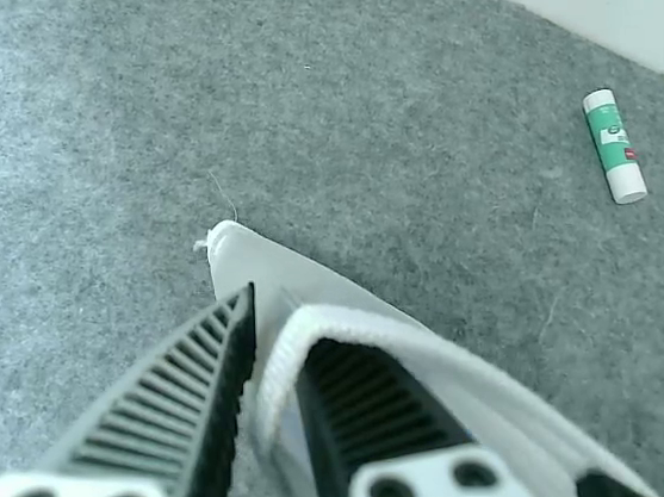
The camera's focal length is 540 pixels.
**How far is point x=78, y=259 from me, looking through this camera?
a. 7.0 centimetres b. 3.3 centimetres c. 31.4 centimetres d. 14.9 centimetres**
c

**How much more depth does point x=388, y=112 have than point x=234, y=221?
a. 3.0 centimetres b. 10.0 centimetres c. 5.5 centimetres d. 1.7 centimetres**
c

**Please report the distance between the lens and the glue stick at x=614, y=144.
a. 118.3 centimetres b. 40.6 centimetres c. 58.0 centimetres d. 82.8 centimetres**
b

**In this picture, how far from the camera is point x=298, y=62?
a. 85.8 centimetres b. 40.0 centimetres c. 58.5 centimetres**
b

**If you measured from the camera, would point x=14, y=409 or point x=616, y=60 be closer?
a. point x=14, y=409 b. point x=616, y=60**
a

